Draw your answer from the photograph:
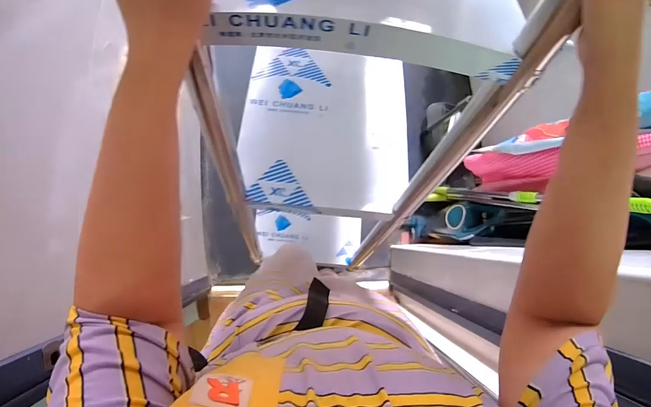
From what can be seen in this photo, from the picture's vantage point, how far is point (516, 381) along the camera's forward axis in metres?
0.257

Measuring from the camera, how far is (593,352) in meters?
0.228

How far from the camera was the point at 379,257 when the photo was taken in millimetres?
1452

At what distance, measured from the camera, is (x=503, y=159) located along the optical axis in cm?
90.7

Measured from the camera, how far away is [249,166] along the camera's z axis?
2.217ft

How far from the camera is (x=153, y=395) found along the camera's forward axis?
21.8 cm

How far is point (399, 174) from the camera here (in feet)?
2.288

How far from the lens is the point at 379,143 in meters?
0.710

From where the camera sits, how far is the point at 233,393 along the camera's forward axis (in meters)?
0.220
